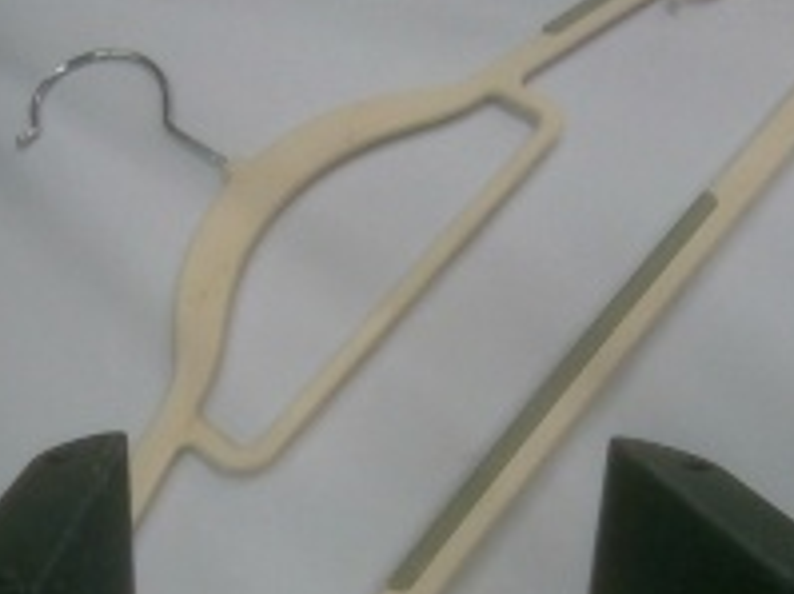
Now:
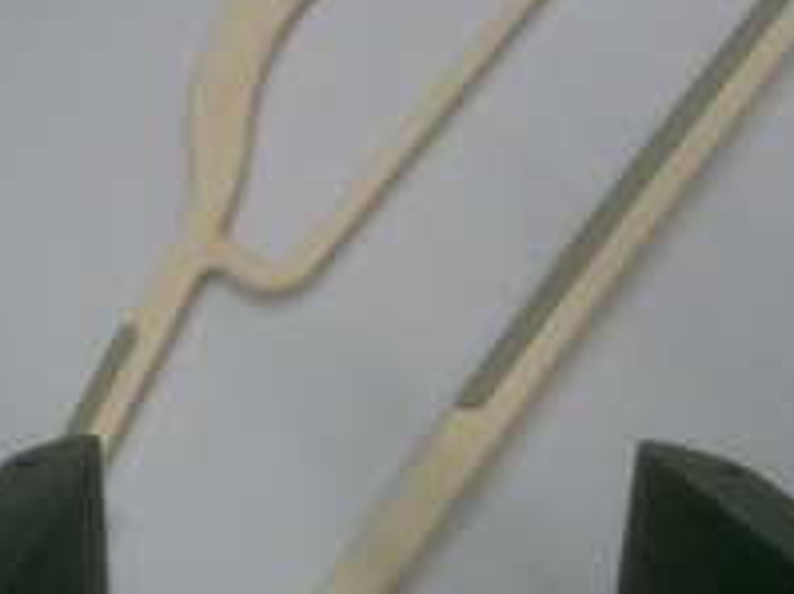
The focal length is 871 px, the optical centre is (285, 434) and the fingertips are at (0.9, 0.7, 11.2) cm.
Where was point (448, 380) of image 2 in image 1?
[381, 564]
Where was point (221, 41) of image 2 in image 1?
[206, 240]
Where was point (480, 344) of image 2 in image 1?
[411, 530]
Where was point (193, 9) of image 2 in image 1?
[181, 209]
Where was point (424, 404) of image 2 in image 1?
[362, 580]
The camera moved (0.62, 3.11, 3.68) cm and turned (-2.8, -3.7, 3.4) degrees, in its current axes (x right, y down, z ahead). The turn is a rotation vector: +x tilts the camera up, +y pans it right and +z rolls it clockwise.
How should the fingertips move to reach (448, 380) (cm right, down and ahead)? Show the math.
Match in image 1: (381, 564)
Lens distortion: small
Corrected for the turn = (381, 564) rotated by (2.8, 3.7, -3.4) degrees = (444, 514)
Shift in y = 514 − 380 = 134 px
Pixels from centre = 514 − 434 = 80 px
Depth = (focal length × move down − pixels from centre × move ahead) ÷ shift = (871 × 3.11 − 80 × 3.68) ÷ 134 = (2708.81 − 294.4) ÷ 134 = 2414.41 ÷ 134 = 18.0 cm
Right of the camera = (x − centre x) × depth ÷ focal length = (448 − 285) × 18.0 ÷ 871 = 3.4 cm
Down from the camera = (y − centre y) × depth ÷ focal length = (380 − 434) × 18.0 ÷ 871 = -1.1 cm
Offset = (right, down, depth) − fingertips = (3.4, -1.1, 18.0) − (0.9, 0.7, 11.2) = (2.5, -1.8, 6.8) cm
Would closing now pinch that exact spot? no
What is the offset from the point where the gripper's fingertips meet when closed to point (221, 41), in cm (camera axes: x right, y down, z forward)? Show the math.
Match in image 1: (206, 240)
Lens distortion: small
Corrected for the turn = (206, 240) rotated by (2.8, 3.7, -3.4) degrees = (249, 199)
Shift in y = 199 − 41 = 158 px
Pixels from centre = 199 − 434 = -235 px
Depth = (focal length × move down − pixels from centre × move ahead) ÷ shift = (871 × 3.11 − (-235) × 3.68) ÷ 158 = (2708.81 − (-864.8)) ÷ 158 = 3573.61 ÷ 158 = 22.6 cm
Right of the camera = (x − centre x) × depth ÷ focal length = (221 − 285) × 22.6 ÷ 871 = -1.7 cm
Down from the camera = (y − centre y) × depth ÷ focal length = (41 − 434) × 22.6 ÷ 871 = -10.2 cm
Offset = (right, down, depth) − fingertips = (-1.7, -10.2, 22.6) − (0.9, 0.7, 11.2) = (-2.6, -10.9, 11.4) cm
Would closing now pinch that exact spot? no
